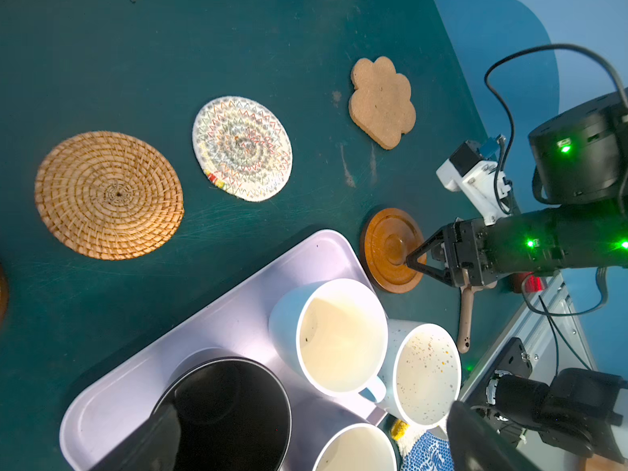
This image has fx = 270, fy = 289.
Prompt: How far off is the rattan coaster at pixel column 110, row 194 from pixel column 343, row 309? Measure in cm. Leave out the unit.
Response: 22.4

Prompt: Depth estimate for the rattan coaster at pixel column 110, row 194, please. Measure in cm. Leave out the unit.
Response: 23.4

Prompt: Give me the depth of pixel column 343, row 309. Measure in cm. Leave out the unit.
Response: 24.3

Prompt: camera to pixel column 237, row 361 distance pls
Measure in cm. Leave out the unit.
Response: 17.1

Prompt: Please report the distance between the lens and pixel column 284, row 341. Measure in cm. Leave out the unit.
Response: 21.3

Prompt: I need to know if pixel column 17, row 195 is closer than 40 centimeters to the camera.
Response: Yep.

